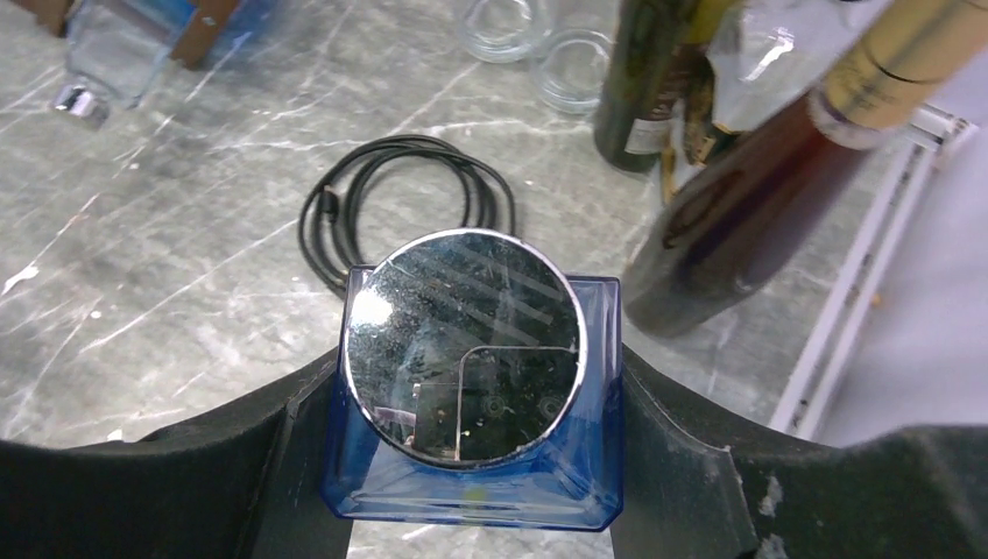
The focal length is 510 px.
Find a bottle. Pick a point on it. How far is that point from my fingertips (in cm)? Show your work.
Where the fingertips would meet: pixel (483, 340), depth ≈ 14.9 cm
Bottle: pixel (735, 224), depth ≈ 23.8 cm
Forward = object depth − fingertip depth = 23.8 − 14.9 = 8.9 cm
Right of the fingertips ≈ 11.6 cm
Down from the fingertips ≈ -4.4 cm
Straight-line distance = √(forward² + right² + down²) = √(8.9² + 11.6² + (-4.4)²) = 15.3 cm
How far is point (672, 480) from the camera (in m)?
0.071
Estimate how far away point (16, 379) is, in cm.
41.2
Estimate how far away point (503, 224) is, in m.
0.438
